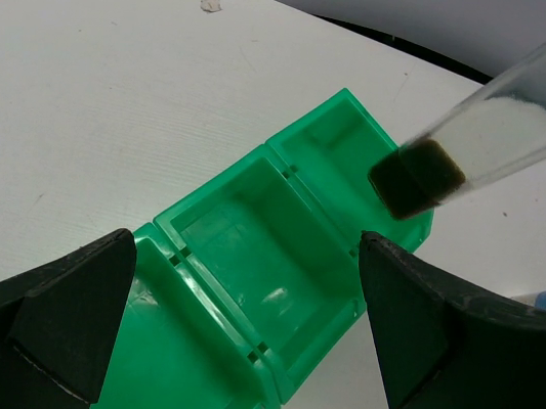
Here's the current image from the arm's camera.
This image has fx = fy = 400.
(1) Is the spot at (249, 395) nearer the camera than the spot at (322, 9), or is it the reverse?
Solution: The spot at (249, 395) is nearer.
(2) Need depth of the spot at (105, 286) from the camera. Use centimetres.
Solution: Its depth is about 12.0 cm.
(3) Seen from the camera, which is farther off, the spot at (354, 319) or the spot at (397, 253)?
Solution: The spot at (354, 319), I'd say.
